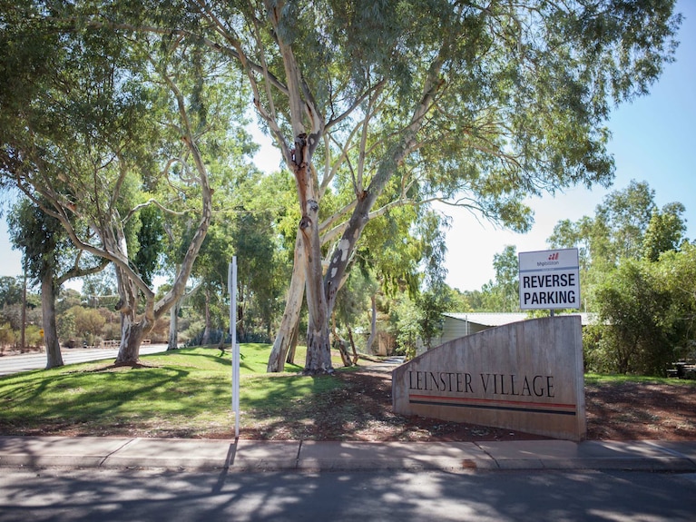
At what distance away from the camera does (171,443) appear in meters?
8.36

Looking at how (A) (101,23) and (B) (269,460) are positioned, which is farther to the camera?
(A) (101,23)

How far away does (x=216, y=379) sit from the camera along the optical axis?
15090 millimetres

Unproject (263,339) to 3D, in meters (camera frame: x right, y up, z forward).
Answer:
(-8.62, -7.97, 60.11)

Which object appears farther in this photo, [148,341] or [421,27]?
[148,341]

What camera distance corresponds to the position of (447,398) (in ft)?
32.8

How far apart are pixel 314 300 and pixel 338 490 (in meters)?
8.73

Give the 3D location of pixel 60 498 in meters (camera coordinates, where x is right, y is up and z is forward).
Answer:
(-3.01, -2.49, 6.12)

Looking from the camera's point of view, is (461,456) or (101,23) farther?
(101,23)

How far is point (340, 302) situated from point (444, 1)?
27022 millimetres

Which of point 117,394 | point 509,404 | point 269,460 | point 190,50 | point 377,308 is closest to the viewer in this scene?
point 269,460

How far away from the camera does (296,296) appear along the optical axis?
1963 cm

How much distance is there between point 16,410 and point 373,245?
15203 mm

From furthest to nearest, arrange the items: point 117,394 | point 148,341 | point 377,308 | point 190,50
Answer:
point 148,341
point 377,308
point 190,50
point 117,394

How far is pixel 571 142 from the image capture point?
16.0 meters

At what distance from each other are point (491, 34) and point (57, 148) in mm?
11915

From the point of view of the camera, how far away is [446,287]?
97.0 feet

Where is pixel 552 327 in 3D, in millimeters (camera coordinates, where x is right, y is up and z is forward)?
(3149, -1023, 9200)

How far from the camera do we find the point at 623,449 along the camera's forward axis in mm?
8161

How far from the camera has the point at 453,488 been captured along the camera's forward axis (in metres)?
6.59

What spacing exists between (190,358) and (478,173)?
58.6ft

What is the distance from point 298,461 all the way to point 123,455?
7.57ft

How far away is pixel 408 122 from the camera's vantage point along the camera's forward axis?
1791cm
